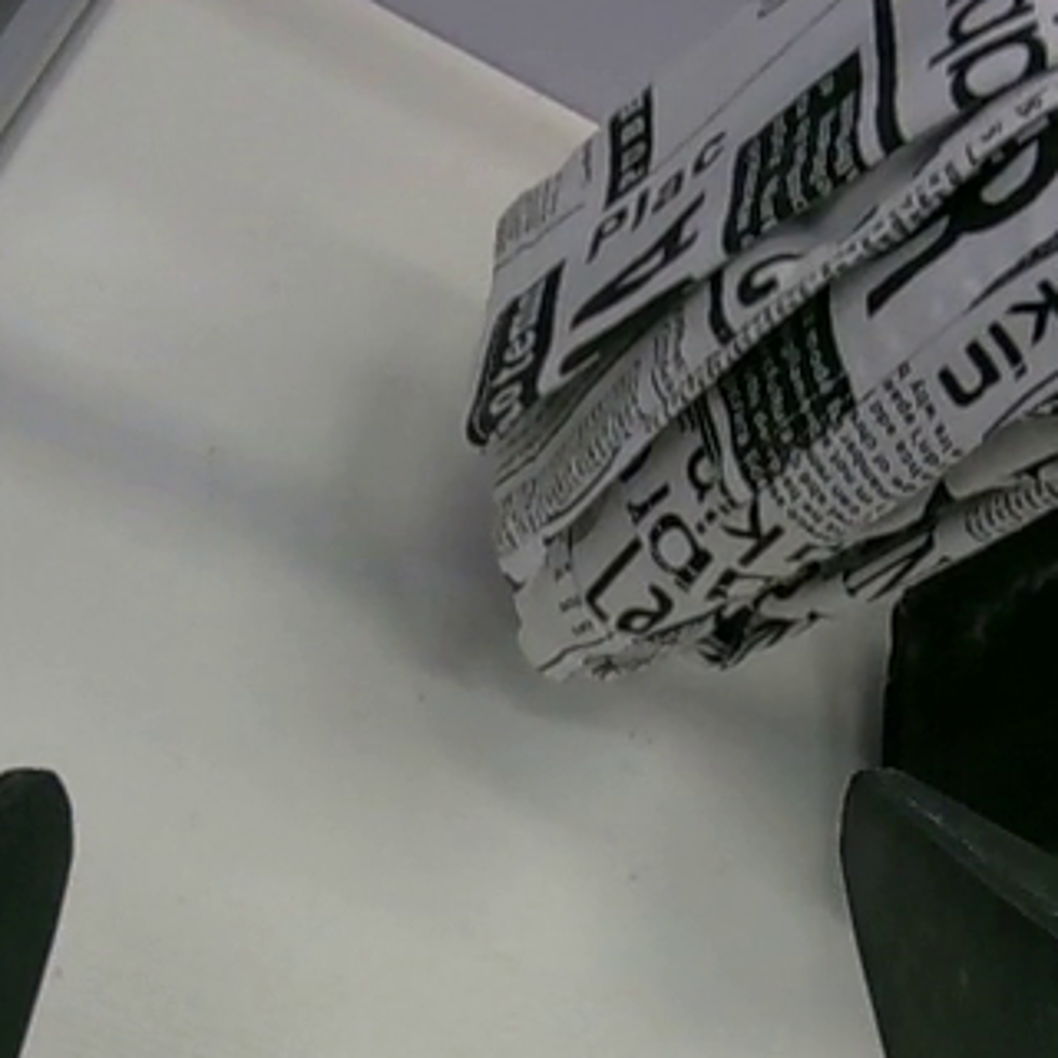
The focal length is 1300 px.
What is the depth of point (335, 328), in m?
0.543
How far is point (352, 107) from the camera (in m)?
0.614
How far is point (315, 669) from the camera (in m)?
0.463
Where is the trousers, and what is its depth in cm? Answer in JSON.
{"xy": [891, 243], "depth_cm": 29.3}
